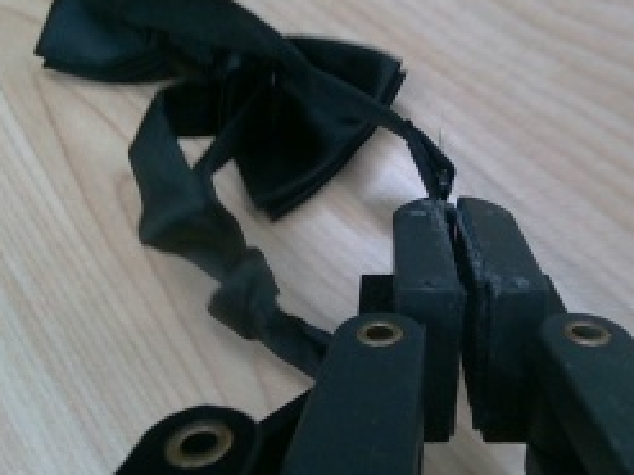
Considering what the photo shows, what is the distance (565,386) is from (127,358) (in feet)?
0.305

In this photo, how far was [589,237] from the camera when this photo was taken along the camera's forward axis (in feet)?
0.371

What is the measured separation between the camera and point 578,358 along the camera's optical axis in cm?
6.3

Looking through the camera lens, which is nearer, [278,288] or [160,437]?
[160,437]

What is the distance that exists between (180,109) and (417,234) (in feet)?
0.221

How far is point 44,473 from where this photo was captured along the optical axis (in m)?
0.117

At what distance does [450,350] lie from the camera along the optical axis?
0.253 feet

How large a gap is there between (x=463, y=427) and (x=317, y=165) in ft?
0.213

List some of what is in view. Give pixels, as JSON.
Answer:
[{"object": "black bow tie", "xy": [234, 75]}]

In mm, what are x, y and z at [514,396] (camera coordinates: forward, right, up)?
(78, 29, -23)

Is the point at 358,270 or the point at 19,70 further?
the point at 19,70

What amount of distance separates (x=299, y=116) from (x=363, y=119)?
0.016 meters

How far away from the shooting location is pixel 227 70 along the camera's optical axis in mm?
131

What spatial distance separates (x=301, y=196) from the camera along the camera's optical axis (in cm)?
13.2

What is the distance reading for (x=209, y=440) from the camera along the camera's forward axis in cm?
6.1

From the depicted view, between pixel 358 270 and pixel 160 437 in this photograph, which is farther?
pixel 358 270

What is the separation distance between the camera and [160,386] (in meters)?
0.120

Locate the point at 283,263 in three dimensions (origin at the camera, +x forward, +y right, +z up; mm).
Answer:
(127, -7, -6)
